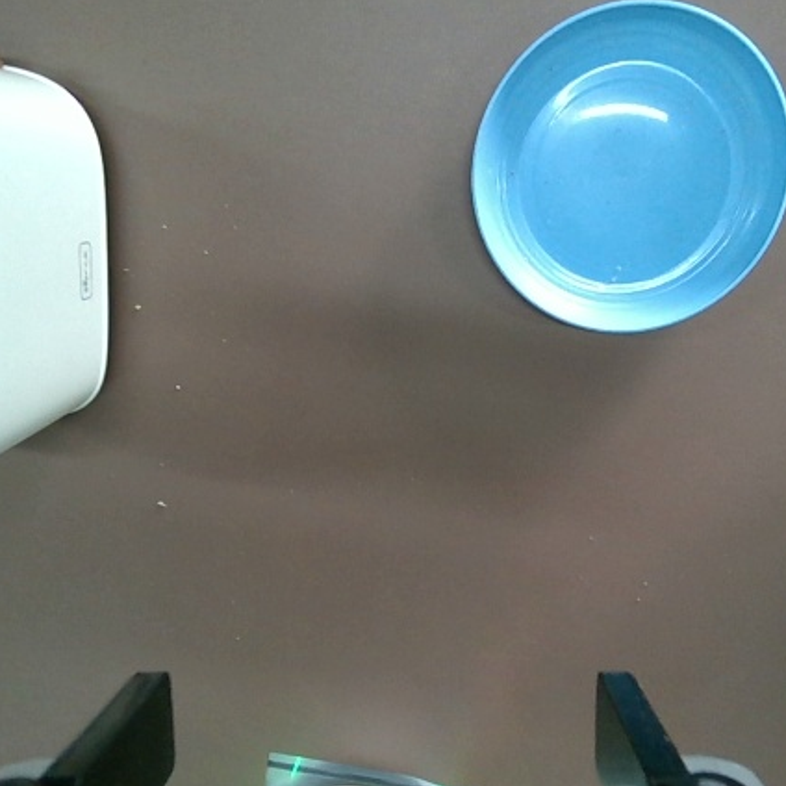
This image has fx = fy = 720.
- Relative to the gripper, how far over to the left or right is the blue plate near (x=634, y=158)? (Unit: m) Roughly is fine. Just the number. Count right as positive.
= +0.14
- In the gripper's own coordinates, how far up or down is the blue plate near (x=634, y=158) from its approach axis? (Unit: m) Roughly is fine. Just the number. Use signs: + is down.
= -0.20
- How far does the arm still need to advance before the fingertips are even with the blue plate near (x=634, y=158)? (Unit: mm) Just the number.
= 317
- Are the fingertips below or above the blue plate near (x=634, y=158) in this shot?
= below
